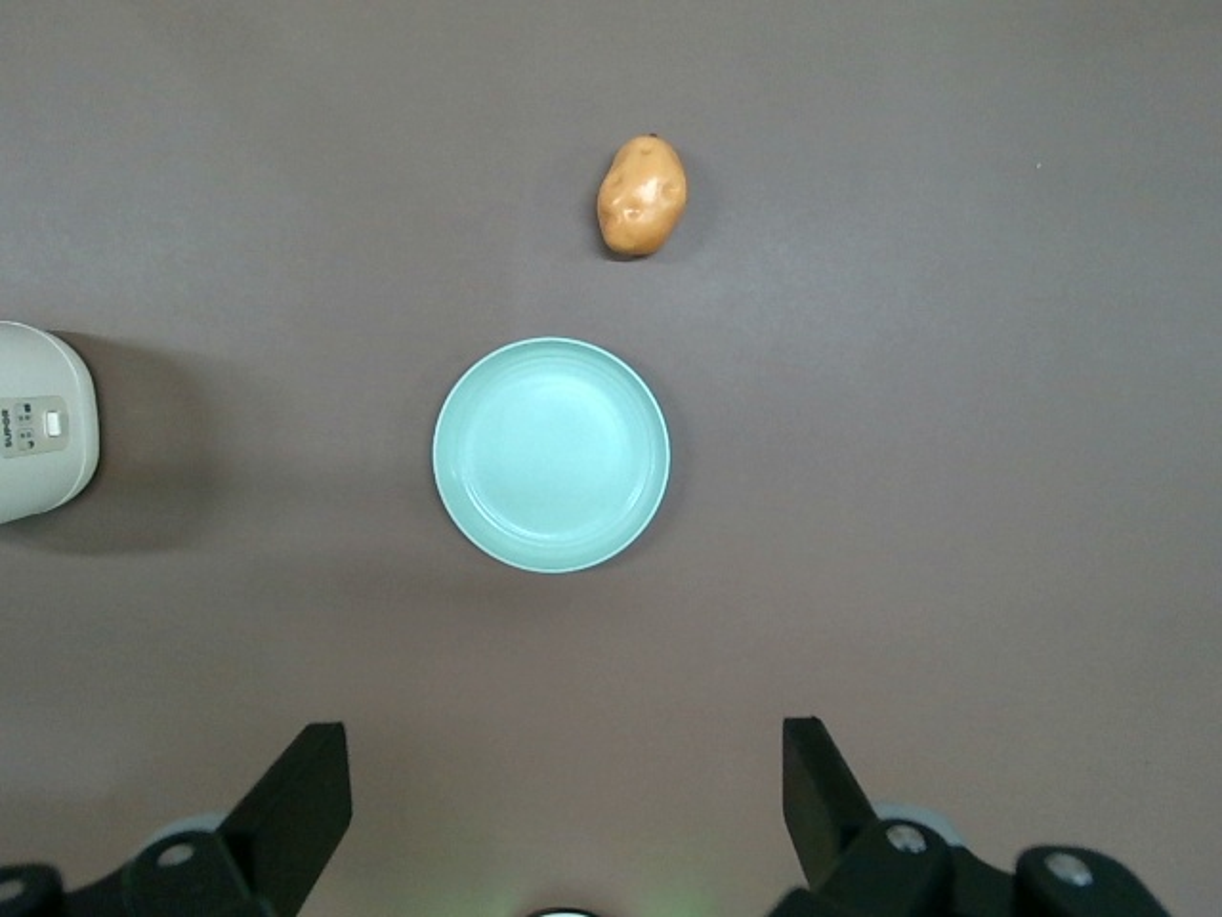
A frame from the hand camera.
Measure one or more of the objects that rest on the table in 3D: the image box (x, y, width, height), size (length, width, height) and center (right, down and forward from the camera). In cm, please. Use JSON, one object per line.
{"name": "light blue plate", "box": [433, 338, 237, 235], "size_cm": [19.3, 19.1, 2.0], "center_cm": [-5.0, -0.2, 62.9]}

